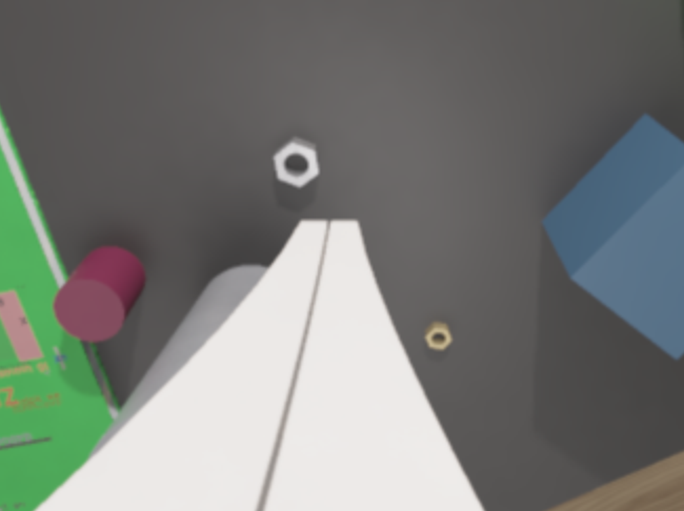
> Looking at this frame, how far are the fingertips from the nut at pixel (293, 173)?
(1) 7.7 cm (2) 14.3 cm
2
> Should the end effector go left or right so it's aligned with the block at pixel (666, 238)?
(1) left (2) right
2
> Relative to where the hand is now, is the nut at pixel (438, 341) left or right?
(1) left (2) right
2
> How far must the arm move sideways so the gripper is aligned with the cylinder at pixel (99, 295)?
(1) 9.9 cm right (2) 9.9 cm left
2
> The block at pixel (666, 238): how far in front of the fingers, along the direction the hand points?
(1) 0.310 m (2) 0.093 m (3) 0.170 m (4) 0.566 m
2
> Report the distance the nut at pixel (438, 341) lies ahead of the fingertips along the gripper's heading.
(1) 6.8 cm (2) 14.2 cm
2
